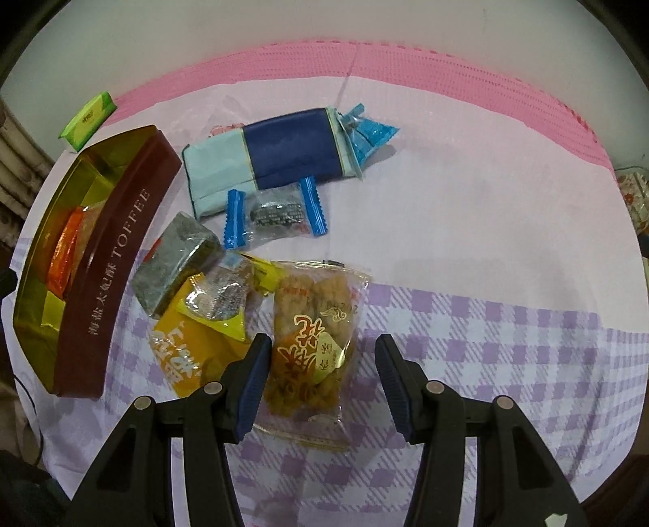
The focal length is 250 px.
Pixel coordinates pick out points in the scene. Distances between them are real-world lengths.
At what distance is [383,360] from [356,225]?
0.083 m

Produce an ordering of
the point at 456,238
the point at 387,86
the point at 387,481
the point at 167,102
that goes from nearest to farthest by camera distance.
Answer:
the point at 387,481
the point at 456,238
the point at 387,86
the point at 167,102

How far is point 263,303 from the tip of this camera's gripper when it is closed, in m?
0.041

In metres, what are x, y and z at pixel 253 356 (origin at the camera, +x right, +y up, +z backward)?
(-0.027, -0.031, -0.094)

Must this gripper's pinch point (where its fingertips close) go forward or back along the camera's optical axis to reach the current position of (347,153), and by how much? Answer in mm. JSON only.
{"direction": "forward", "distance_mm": 20}

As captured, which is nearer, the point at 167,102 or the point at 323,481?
the point at 323,481

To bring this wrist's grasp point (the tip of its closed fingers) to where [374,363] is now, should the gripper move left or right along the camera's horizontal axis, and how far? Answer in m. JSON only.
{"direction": "right", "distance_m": 0.026}

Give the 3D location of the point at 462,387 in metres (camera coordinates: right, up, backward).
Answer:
(0.077, -0.061, -0.114)

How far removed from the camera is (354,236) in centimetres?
14.7

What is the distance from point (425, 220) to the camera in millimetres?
148

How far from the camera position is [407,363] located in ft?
0.294

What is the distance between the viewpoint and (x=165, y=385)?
0.412 feet

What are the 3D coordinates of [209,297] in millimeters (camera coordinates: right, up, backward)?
(-56, -10, -116)

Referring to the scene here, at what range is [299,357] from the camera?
10.5 cm

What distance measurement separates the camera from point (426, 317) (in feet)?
0.423

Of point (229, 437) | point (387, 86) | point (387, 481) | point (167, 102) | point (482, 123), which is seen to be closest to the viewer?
point (229, 437)

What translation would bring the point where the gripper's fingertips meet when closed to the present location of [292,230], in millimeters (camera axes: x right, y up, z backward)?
(-18, 64, -15)

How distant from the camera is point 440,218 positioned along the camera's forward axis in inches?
5.82

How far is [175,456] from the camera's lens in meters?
0.109

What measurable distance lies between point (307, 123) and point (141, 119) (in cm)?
31.2

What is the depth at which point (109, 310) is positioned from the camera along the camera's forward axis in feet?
0.451

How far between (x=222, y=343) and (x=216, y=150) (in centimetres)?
12.1

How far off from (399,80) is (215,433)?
32.7 centimetres

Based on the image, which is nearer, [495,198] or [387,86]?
[495,198]

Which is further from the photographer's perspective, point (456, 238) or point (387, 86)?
point (387, 86)

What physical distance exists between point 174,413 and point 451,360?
5.18 inches

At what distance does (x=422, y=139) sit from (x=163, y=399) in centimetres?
26.8
